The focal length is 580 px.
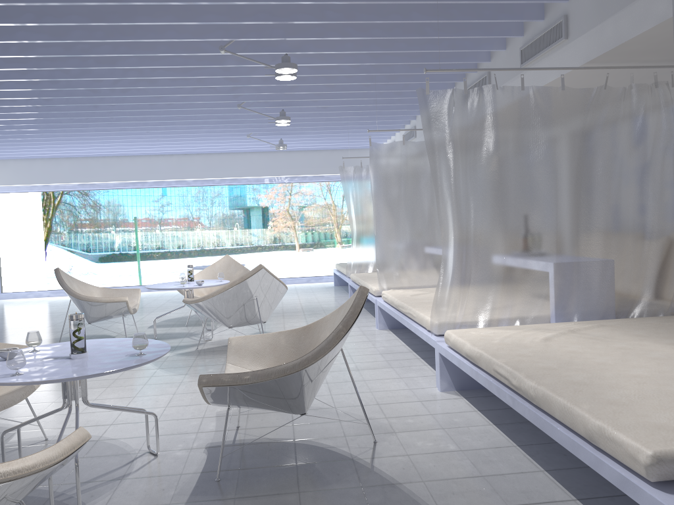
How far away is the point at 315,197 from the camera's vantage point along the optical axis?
12498mm

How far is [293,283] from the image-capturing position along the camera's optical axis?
10885mm

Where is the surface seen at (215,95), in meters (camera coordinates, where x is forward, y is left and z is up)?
(6.35, 1.32, 1.71)

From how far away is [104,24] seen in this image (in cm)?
388

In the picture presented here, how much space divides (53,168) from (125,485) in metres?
9.13

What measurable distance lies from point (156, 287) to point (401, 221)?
2464mm

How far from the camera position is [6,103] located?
6.12m

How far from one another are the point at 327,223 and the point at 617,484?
11.0 m

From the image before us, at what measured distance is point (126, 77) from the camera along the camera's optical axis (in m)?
5.23

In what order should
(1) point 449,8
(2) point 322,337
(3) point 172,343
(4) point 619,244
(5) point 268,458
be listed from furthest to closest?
(3) point 172,343, (1) point 449,8, (4) point 619,244, (2) point 322,337, (5) point 268,458

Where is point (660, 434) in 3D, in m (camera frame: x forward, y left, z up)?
(1.69, -0.94, -0.53)

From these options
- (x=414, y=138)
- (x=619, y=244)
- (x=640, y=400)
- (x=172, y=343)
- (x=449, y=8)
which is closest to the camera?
(x=640, y=400)

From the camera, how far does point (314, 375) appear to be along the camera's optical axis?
246 cm

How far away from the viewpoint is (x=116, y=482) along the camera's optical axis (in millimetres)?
2476

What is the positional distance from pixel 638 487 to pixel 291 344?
1857mm

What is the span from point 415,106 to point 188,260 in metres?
6.76

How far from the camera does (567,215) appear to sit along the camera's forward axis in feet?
12.1

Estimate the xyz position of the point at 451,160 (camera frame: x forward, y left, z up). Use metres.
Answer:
(3.55, -0.70, 0.56)

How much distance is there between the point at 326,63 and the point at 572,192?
243 cm

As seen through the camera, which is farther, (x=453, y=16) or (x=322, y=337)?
(x=453, y=16)

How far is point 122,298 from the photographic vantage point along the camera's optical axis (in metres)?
5.44

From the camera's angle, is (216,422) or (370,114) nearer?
(216,422)

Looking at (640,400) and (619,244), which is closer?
(640,400)
